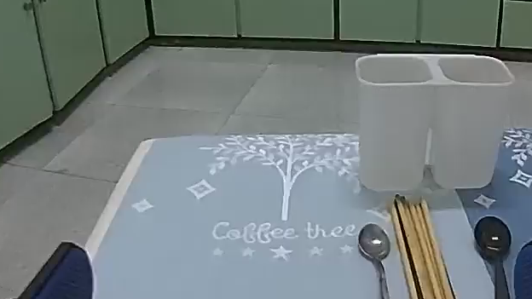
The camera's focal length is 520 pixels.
The black spoon near 498,278 would end up on which side, left or right, if the picture were turned through 180°?
Left.
If the aim is to nudge the black spoon near 498,278 so it ends up nearer the metal spoon near 381,295, should the gripper contact the black spoon near 498,278 on its right or left side from the camera's perspective?
Right.
